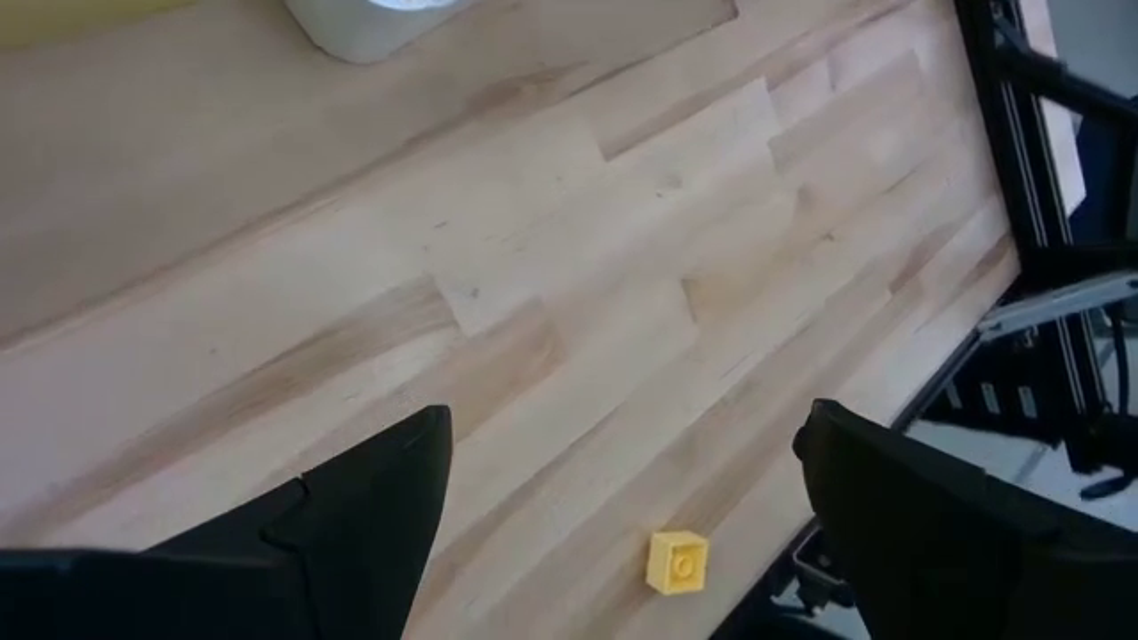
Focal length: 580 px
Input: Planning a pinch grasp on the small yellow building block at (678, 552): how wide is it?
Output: 3.8 cm
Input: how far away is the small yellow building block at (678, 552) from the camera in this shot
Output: 36.2 cm
